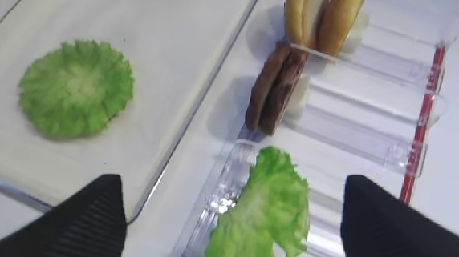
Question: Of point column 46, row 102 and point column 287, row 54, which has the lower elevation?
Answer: point column 46, row 102

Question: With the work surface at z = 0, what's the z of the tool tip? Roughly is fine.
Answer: roughly 0.26 metres

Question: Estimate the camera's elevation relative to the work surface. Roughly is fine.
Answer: roughly 0.38 metres

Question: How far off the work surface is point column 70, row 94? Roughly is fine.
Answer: roughly 0.02 metres

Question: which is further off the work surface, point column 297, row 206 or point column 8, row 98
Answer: point column 297, row 206

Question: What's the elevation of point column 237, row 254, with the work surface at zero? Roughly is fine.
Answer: roughly 0.06 metres

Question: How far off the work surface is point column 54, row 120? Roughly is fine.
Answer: roughly 0.02 metres

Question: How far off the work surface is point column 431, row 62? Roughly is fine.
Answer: roughly 0.00 metres

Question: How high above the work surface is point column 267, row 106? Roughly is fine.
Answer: roughly 0.07 metres

